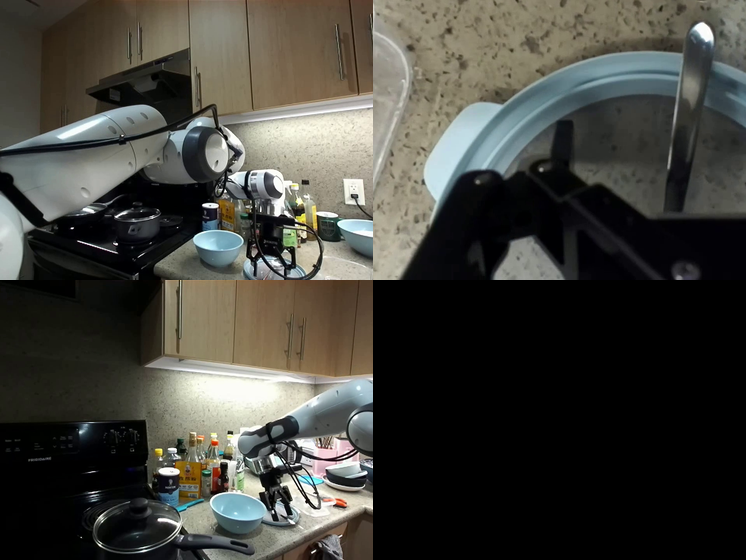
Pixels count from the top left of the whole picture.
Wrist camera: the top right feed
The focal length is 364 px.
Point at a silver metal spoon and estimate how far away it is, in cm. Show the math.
Location: (688, 111)
Endpoints: (674, 115), (700, 119)
Span in pixels = √((700 - 674)² + (119 - 115)²) = 26 px
Physical span ≈ 1.1 cm
Distance = focal length · physical span / span in pixels = 364 · 1.1 / 26 = 15.4 cm
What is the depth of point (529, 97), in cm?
15.8
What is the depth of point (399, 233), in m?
0.16
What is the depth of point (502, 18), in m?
0.18
